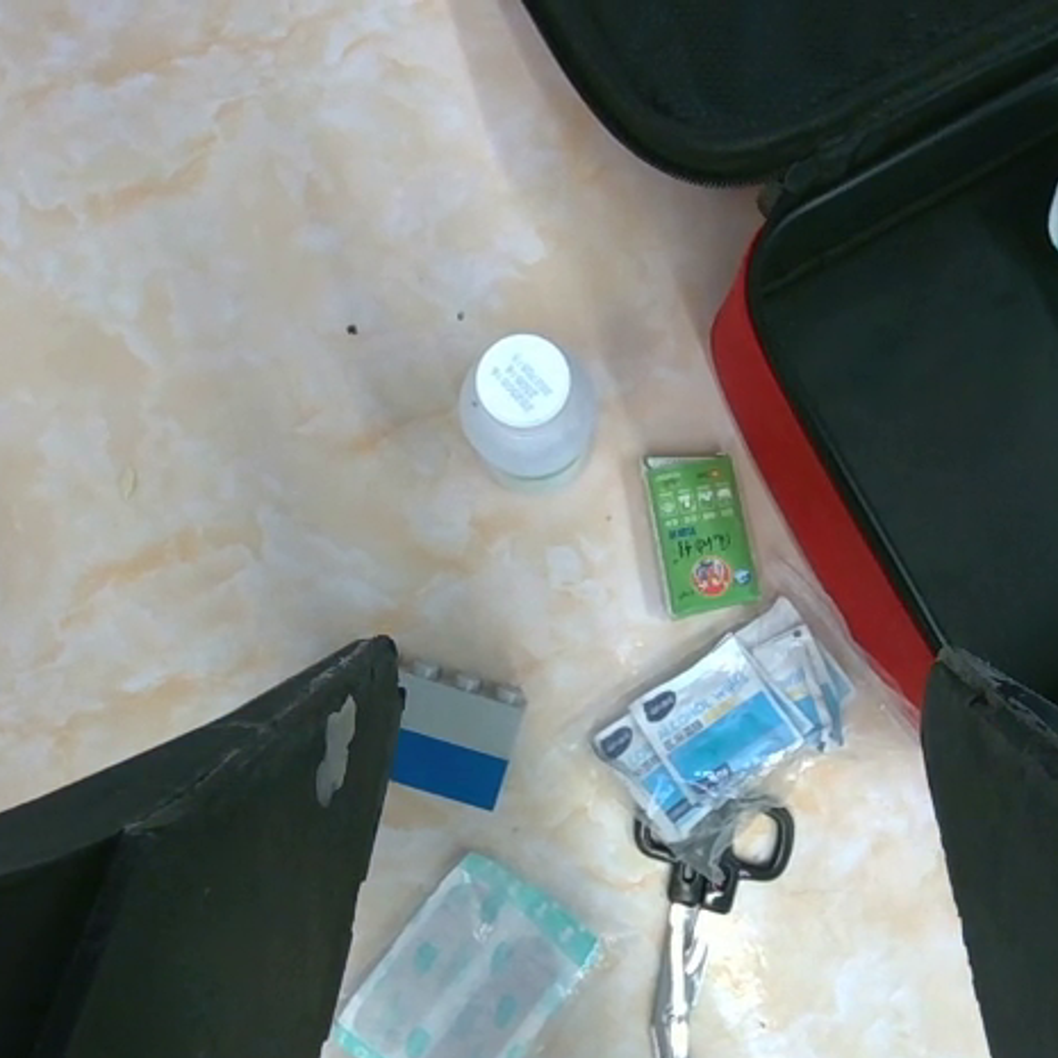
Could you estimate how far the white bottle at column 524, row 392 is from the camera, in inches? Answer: About 11.6in from the camera.
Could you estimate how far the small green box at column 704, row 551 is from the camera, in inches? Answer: About 14.8in from the camera.
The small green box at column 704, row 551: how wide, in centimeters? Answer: 3.5cm or so.
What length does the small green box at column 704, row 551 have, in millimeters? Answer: I'd put the small green box at column 704, row 551 at 58mm.
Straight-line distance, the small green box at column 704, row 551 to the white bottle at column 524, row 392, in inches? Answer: Just about 4.4in.
